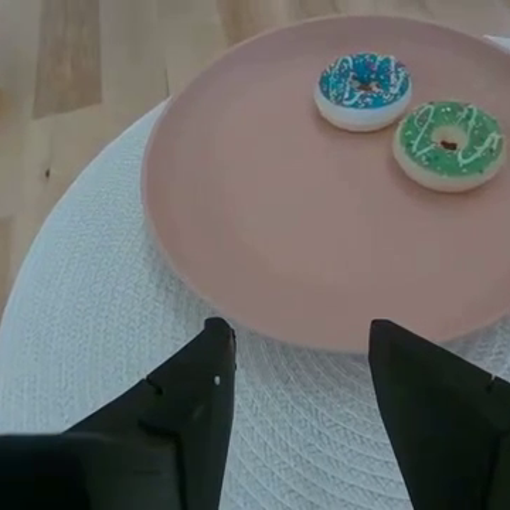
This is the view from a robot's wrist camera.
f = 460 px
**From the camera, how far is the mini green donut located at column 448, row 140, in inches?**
approx. 8.5 inches

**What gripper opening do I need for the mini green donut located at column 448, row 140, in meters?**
approx. 0.047 meters

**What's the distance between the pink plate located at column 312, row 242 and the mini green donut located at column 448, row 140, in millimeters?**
approx. 82 millimeters

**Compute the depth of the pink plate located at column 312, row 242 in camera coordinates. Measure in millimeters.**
approx. 210 millimeters

